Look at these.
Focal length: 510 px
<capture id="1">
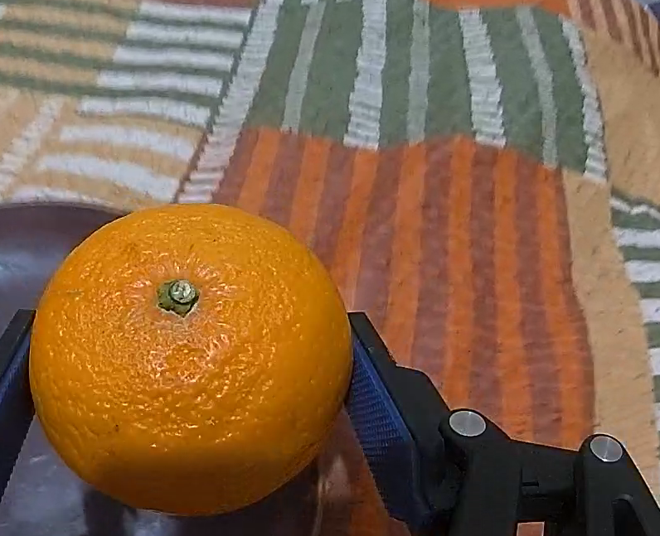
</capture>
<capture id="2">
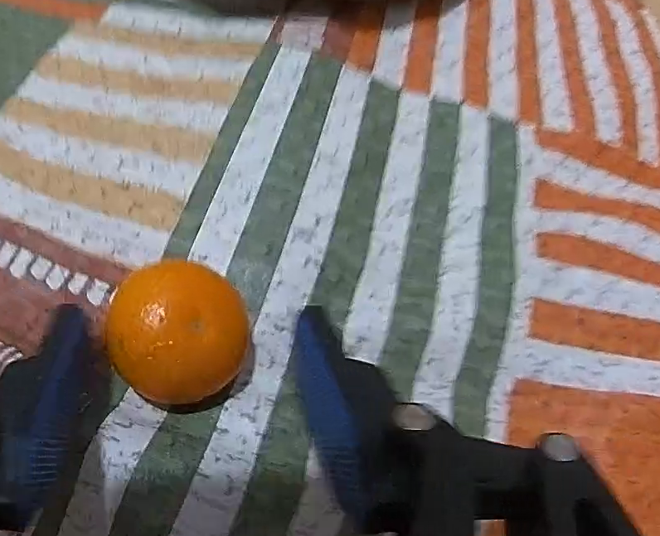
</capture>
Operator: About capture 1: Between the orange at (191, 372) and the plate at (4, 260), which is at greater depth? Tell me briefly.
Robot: That would be the plate.
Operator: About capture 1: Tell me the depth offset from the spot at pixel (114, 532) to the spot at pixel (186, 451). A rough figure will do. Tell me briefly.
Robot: About -2 inches.
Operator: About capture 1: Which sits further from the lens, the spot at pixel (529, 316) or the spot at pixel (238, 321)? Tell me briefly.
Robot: The spot at pixel (529, 316), by depth.
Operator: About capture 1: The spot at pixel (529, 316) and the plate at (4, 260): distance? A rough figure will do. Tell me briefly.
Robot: Around 8 inches.
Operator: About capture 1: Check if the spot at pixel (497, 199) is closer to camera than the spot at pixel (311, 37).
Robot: yes
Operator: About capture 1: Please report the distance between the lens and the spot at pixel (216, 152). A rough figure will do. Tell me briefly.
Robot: That's 9 inches.
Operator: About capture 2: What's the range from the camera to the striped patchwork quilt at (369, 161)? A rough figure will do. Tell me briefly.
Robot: The depth is 7 inches.
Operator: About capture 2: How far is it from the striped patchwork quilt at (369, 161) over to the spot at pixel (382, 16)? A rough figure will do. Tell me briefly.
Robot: Best guess: 3 inches.
